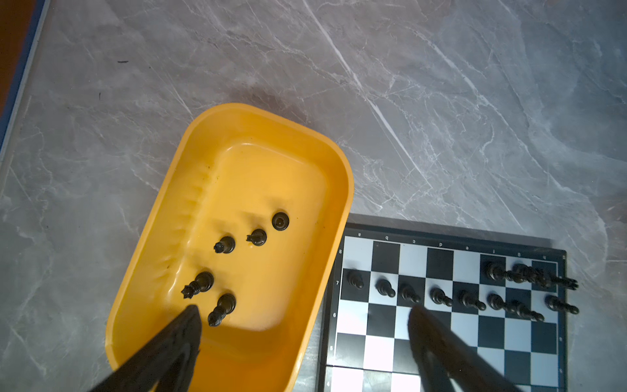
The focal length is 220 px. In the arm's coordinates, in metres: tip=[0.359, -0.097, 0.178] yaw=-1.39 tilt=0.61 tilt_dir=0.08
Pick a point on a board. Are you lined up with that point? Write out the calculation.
Board: pixel (366, 361)
Where the gripper would land if lowered vertically: (294, 260)
Gap right in the image ≈ 0.078 m
Gap up in the image ≈ -0.099 m
Image right, in the arm's axes = (cos(yaw), sin(yaw)) = (cos(-1.39), sin(-1.39)) = (0.180, -0.984)
Image up, in the arm's axes = (-sin(yaw), cos(yaw)) = (0.984, 0.180)
Move = gap right * image right + gap up * image up = 0.078 * (0.180, -0.984) + (-0.099) * (0.984, 0.180) = (-0.083, -0.095) m
Target = tip + move = (0.359, -0.097) + (-0.083, -0.095) = (0.276, -0.192) m
Distance to move = sqrt((-0.083)^2 + (-0.095)^2) = 0.126 m
Lined up (within 0.02 m)? 0.126 >= 0.02, so no
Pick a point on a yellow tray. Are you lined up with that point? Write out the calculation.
Yellow tray: pixel (253, 165)
Where the gripper would land if lowered vertically: (294, 260)
Gap right in the image ≈ -0.048 m
Gap up in the image ≈ 0.102 m
Image right, in the arm's axes = (cos(yaw), sin(yaw)) = (cos(-1.39), sin(-1.39)) = (0.180, -0.984)
Image up, in the arm's axes = (-sin(yaw), cos(yaw)) = (0.984, 0.180)
Move = gap right * image right + gap up * image up = -0.048 * (0.180, -0.984) + 0.102 * (0.984, 0.180) = (0.092, 0.066) m
Target = tip + move = (0.359, -0.097) + (0.092, 0.066) = (0.451, -0.031) m
Distance to move = sqrt(0.092^2 + 0.066^2) = 0.113 m
Lined up (within 0.02 m)? 0.113 >= 0.02, so no
